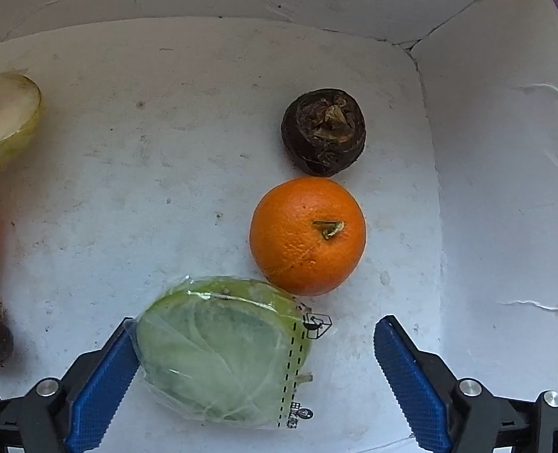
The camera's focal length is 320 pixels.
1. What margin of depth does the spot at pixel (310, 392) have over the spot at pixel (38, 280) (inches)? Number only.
1.2
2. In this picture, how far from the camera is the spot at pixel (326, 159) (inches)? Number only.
5.0
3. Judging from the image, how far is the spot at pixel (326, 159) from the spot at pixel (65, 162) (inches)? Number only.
4.3
